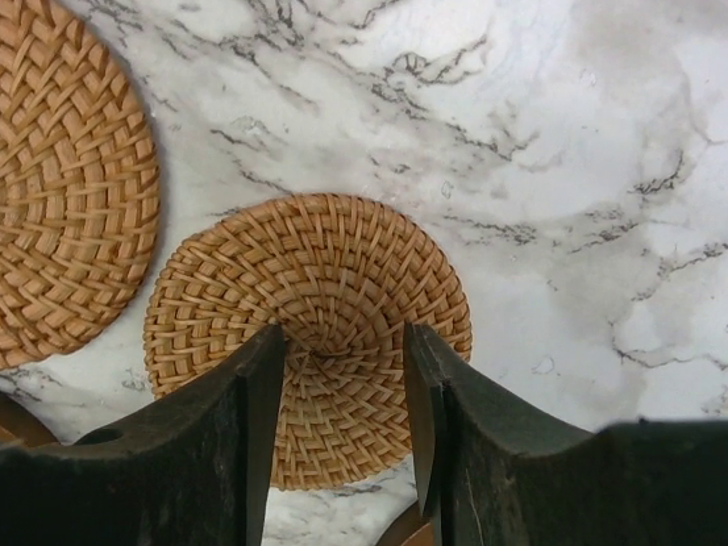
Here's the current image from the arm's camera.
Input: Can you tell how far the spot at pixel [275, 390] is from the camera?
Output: It's 12.8 cm away.
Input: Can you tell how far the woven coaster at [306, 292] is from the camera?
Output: It's 14.8 cm away.
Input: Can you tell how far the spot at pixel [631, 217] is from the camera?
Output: It's 16.9 cm away.
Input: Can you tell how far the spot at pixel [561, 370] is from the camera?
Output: It's 18.0 cm away.
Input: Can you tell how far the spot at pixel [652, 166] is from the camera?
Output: It's 16.5 cm away.
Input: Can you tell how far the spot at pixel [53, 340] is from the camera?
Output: It's 14.5 cm away.
